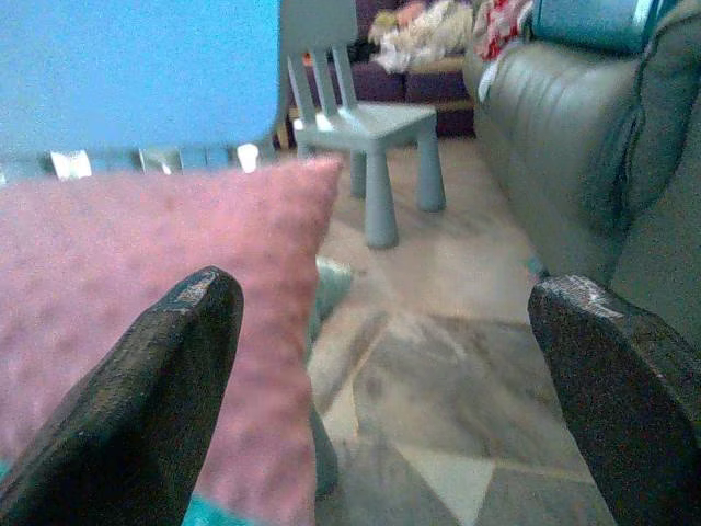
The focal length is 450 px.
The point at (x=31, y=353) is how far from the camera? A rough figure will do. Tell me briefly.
The camera is 8 in from the point at (x=31, y=353).
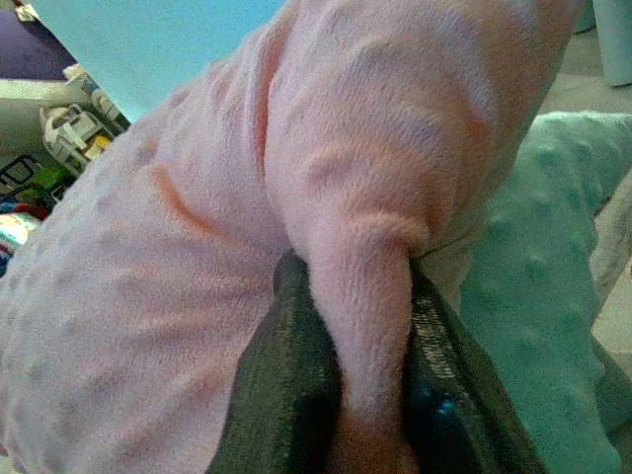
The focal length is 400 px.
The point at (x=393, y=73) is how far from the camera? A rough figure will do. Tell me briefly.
The camera is 3 in from the point at (x=393, y=73).
